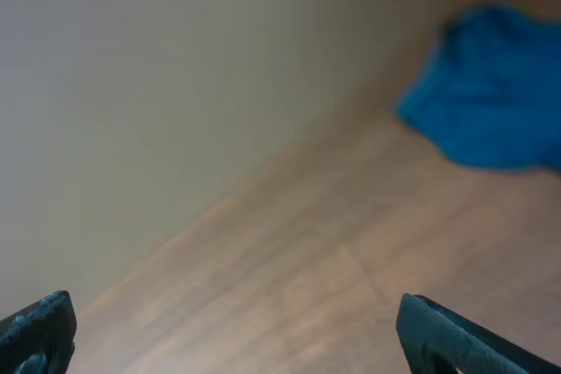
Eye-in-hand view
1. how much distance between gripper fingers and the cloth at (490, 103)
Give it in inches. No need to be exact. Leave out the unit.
16
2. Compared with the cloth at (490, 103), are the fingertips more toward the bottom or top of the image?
bottom
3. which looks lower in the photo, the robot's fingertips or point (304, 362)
point (304, 362)
